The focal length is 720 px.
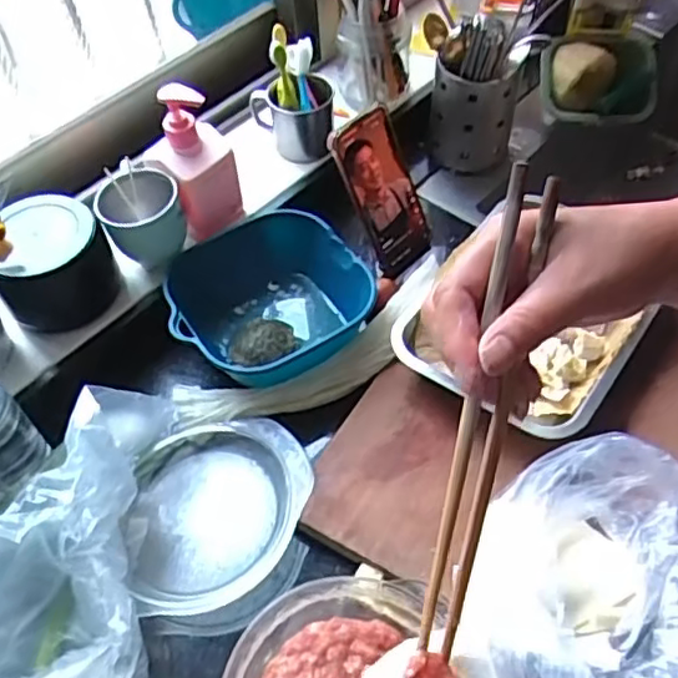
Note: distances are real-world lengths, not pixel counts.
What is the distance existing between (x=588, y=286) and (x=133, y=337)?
496 mm

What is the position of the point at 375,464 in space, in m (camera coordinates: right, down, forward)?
(0.032, 0.108, 0.620)

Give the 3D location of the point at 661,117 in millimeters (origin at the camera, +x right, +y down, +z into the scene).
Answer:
(483, -331, 1085)

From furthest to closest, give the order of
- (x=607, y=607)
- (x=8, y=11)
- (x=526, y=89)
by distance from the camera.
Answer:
(x=526, y=89), (x=8, y=11), (x=607, y=607)

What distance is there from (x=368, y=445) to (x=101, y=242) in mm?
324

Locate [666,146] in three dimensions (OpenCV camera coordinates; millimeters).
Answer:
(509, -299, 1124)

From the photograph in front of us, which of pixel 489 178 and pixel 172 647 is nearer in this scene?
pixel 172 647

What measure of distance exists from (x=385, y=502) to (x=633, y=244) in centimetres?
33.7

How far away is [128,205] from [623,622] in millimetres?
561

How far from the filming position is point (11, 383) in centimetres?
65.9

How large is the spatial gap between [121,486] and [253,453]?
117mm

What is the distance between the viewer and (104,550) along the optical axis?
20.99 inches

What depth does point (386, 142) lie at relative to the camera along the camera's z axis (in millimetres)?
735

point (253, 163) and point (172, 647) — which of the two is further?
point (253, 163)

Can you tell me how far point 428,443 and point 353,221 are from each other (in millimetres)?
339

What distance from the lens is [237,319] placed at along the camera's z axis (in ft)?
2.438

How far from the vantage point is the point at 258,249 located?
2.452 feet

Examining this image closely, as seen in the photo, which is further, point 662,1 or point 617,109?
point 662,1

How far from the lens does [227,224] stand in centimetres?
74.9

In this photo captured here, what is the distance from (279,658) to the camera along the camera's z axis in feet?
1.704

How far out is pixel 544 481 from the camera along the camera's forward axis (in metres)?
0.529

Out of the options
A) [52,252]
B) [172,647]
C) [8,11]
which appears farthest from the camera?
[8,11]

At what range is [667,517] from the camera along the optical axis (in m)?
0.525
